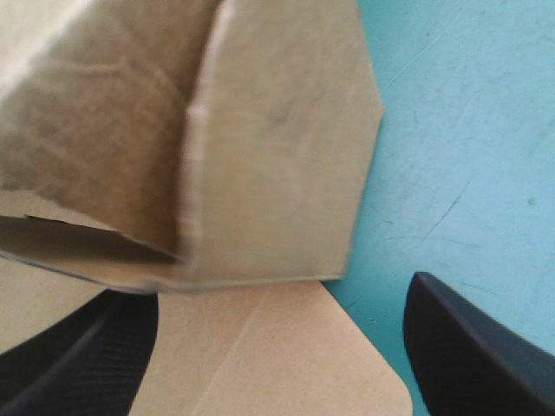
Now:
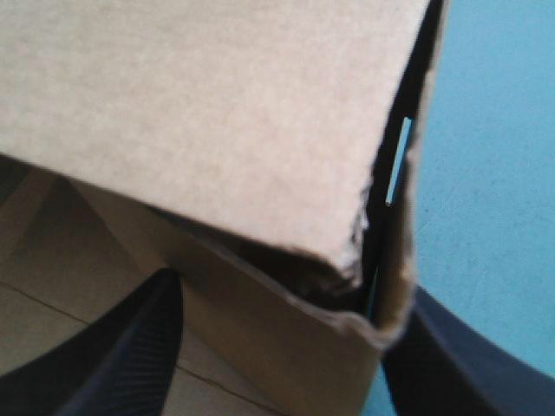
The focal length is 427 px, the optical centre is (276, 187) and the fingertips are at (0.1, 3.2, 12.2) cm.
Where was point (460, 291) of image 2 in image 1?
[448, 112]
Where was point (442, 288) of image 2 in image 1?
[431, 110]
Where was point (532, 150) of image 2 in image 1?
out of view
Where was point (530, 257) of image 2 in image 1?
[527, 78]
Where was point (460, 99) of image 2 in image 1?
out of view
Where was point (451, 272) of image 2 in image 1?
[442, 95]
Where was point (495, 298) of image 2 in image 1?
[483, 118]
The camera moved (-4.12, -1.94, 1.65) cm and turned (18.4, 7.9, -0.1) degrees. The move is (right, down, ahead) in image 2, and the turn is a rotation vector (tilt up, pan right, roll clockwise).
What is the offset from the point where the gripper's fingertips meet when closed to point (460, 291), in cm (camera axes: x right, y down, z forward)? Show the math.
Same point in image 1: (448, 112)
Lens distortion: small
Corrected for the turn = (448, 112) rotated by (-18.4, -7.9, 0.1) degrees = (382, 251)
Disparity in x = 382 - 460 = -78 px
Pixels from centre = 382 - 276 = 106 px
Depth = (focal length × move right - pixels from centre × move ahead) / disparity = (427 × (-4.12) - 106 × 1.65) / (-78) = (-1759.24 - 174.9) / (-78) = -1934.14 / (-78) = 24.8 cm
Right of the camera = (x - centre x) × depth / focal length = (460 - 276) × 24.8 / 427 = 10.7 cm
Down from the camera = (y - centre y) × depth / focal length = (291 - 187) × 24.8 / 427 = 6.0 cm
From the fingertips = (right, down, depth) - fingertips = (10.7, 6.0, 24.8) - (0.1, 3.2, 12.2) = (10.6, 2.8, 12.6) cm
Is that point where the fingertips would close? no
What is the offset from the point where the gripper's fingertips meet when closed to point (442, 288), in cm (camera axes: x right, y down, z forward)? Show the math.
Same point in image 1: (431, 110)
Lens distortion: small
Corrected for the turn = (431, 110) rotated by (-18.4, -7.9, 0.1) degrees = (366, 249)
Disparity in x = 366 - 442 = -76 px
Pixels from centre = 366 - 276 = 90 px
Depth = (focal length × move right - pixels from centre × move ahead) / disparity = (427 × (-4.12) - 90 × 1.65) / (-76) = (-1759.24 - 148.5) / (-76) = -1907.74 / (-76) = 25.1 cm
Right of the camera = (x - centre x) × depth / focal length = (442 - 276) × 25.1 / 427 = 9.8 cm
Down from the camera = (y - centre y) × depth / focal length = (288 - 187) × 25.1 / 427 = 5.9 cm
From the fingertips = (right, down, depth) - fingertips = (9.8, 5.9, 25.1) - (0.1, 3.2, 12.2) = (9.7, 2.7, 12.9) cm
Is that point where the fingertips would close? no
